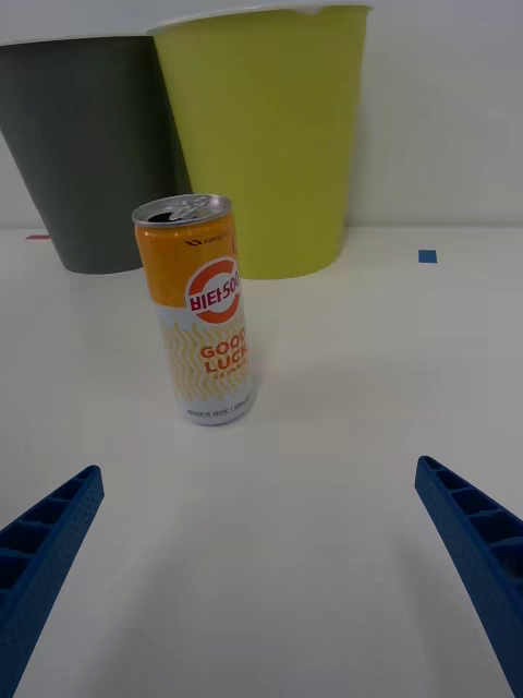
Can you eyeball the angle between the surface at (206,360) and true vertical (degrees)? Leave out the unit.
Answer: 0
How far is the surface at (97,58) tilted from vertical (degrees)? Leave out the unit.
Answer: 12
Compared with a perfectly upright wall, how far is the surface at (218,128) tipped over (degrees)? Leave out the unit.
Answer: 8
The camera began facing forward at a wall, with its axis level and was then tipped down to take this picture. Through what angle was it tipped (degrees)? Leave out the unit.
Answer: 33
